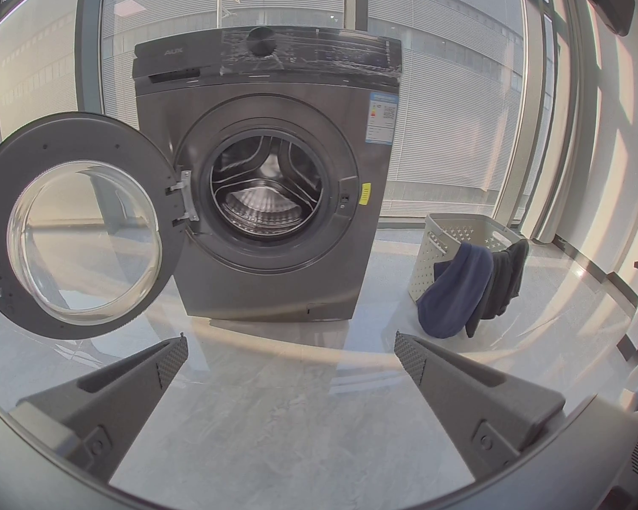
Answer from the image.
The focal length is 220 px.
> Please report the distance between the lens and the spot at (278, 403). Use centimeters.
~53.8 centimetres
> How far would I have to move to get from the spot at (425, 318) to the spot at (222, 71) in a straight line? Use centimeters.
~90.1 centimetres
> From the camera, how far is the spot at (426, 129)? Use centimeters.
~119.3 centimetres
